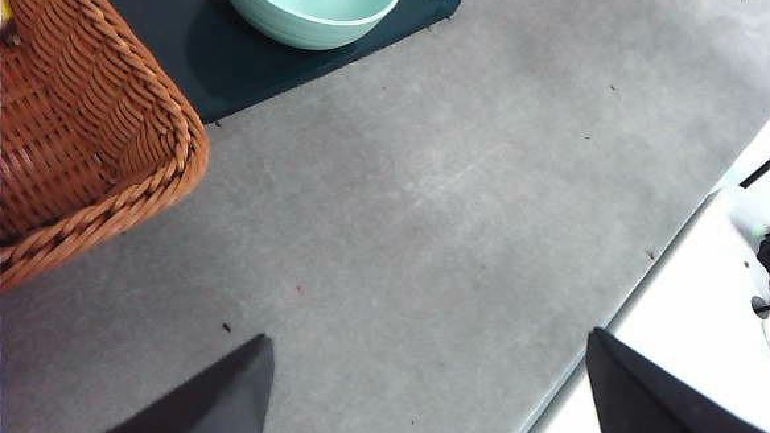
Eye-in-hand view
> So how far away from us is the basket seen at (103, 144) in this picture (mm)? Tell me briefly.
I'd estimate 308 mm.
> Which direction and how far sideways to align the fingertips with the basket (mm)? Tell me briefly.
Close to 169 mm left.
